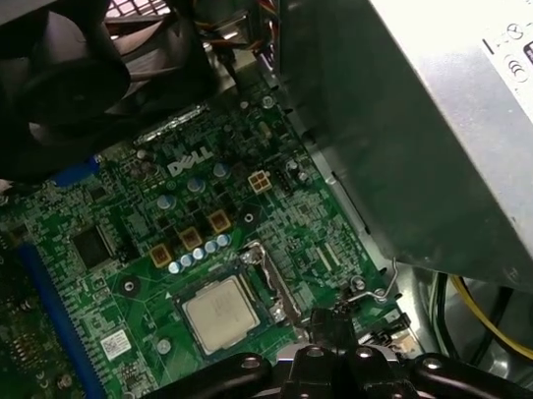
distance from camera to the cpu? A rough figure will do. About 8 inches.
Determine whether the cpu is wider than 2 inches. No.
